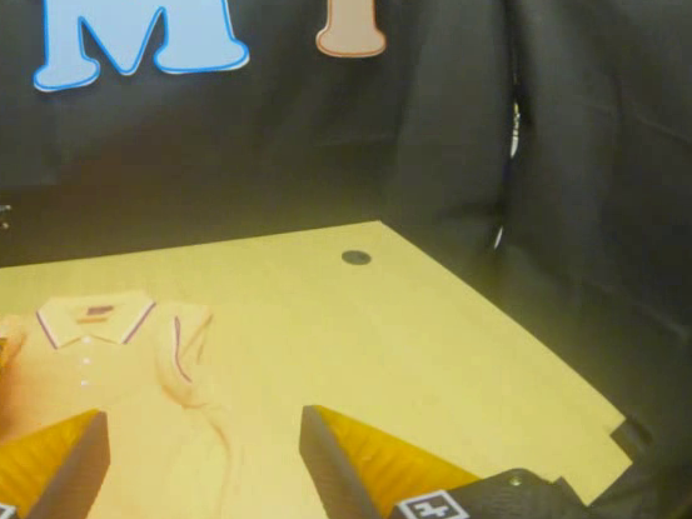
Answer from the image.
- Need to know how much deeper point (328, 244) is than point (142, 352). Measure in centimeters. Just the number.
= 33.8
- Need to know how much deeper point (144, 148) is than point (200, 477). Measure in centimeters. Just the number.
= 26.5
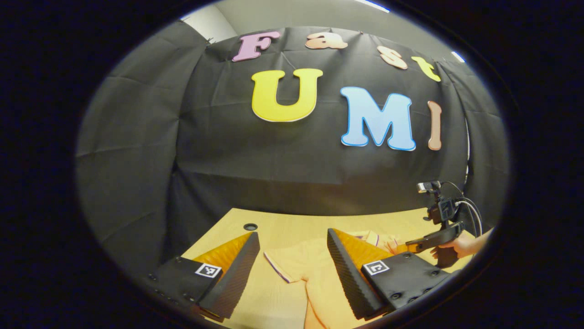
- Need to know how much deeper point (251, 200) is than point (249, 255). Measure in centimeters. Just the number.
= 60.4
